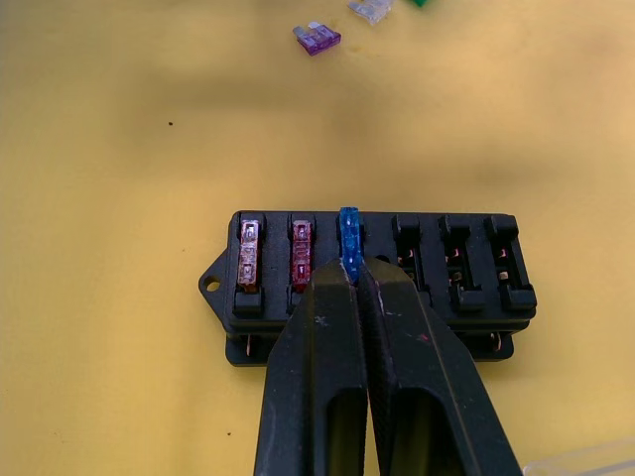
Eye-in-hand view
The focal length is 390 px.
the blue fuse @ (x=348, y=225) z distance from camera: 4.2 inches
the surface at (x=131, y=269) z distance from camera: 5.4 inches
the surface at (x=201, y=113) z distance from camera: 6.6 inches
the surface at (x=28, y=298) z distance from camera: 5.1 inches
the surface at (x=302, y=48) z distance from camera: 7.5 inches
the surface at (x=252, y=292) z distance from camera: 4.3 inches
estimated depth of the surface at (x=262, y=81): 7.1 inches
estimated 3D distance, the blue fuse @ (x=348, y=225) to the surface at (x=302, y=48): 4.9 inches
